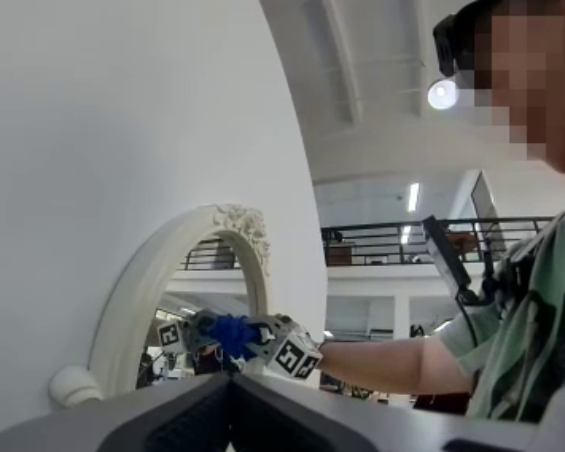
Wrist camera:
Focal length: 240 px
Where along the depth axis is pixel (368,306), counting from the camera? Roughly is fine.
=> roughly 148 inches
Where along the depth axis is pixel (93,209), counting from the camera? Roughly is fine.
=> roughly 10 inches
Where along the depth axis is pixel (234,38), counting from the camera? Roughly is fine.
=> roughly 30 inches
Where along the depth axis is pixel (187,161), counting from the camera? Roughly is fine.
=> roughly 18 inches
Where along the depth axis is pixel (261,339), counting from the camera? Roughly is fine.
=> roughly 20 inches
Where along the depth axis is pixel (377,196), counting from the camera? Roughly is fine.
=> roughly 211 inches
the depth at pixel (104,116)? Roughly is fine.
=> roughly 11 inches
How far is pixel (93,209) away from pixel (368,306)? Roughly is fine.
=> roughly 161 inches
